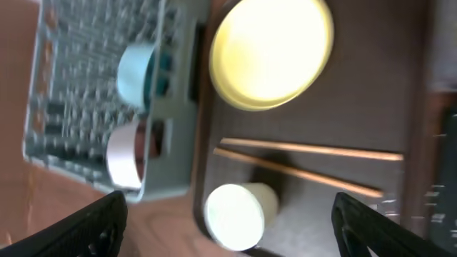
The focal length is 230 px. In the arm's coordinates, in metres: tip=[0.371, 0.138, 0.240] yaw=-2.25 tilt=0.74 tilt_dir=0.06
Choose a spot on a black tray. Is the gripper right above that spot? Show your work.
Black tray: pixel (348, 113)
Where the gripper would land: (325, 169)
Offset right in the picture ≈ 0.030 m
Offset up in the picture ≈ 0.072 m
Picture right, in the arm's axes = (cos(yaw), sin(yaw)) = (cos(-2.25), sin(-2.25)) = (-0.628, -0.778)
Picture up, in the arm's axes = (-sin(yaw), cos(yaw)) = (0.778, -0.628)
Move = offset right * picture right + offset up * picture up = 0.030 * (-0.628, -0.778) + 0.072 * (0.778, -0.628) = (0.037, -0.069) m
New position = tip + move = (0.371, 0.138) + (0.037, -0.069) = (0.408, 0.069) m
Distance to move = sqrt(0.037^2 + (-0.069)^2) = 0.078 m
Lined up (within 0.02 m)? 0.078 >= 0.02, so no
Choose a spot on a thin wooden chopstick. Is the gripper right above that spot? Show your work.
Thin wooden chopstick: pixel (370, 192)
Where the gripper would land: (325, 169)
Offset right in the picture ≈ 0.050 m
Offset up in the picture ≈ -0.024 m
Picture right, in the arm's axes = (cos(yaw), sin(yaw)) = (cos(-2.25), sin(-2.25)) = (-0.628, -0.778)
Picture up, in the arm's axes = (-sin(yaw), cos(yaw)) = (0.778, -0.628)
Move = offset right * picture right + offset up * picture up = 0.050 * (-0.628, -0.778) + (-0.024) * (0.778, -0.628) = (-0.050, -0.024) m
New position = tip + move = (0.371, 0.138) + (-0.050, -0.024) = (0.321, 0.114) m
Distance to move = sqrt((-0.050)^2 + (-0.024)^2) = 0.055 m
Lined up (within 0.02 m)? 0.055 >= 0.02, so no
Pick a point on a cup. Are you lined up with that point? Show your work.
Cup: pixel (240, 211)
Where the gripper would land: (325, 169)
Offset right in the picture ≈ -0.082 m
Offset up in the picture ≈ -0.047 m
Picture right, in the arm's axes = (cos(yaw), sin(yaw)) = (cos(-2.25), sin(-2.25)) = (-0.628, -0.778)
Picture up, in the arm's axes = (-sin(yaw), cos(yaw)) = (0.778, -0.628)
Move = offset right * picture right + offset up * picture up = -0.082 * (-0.628, -0.778) + (-0.047) * (0.778, -0.628) = (0.015, 0.093) m
New position = tip + move = (0.371, 0.138) + (0.015, 0.093) = (0.386, 0.231) m
Distance to move = sqrt(0.015^2 + 0.093^2) = 0.094 m
Lined up (within 0.02 m)? 0.094 >= 0.02, so no
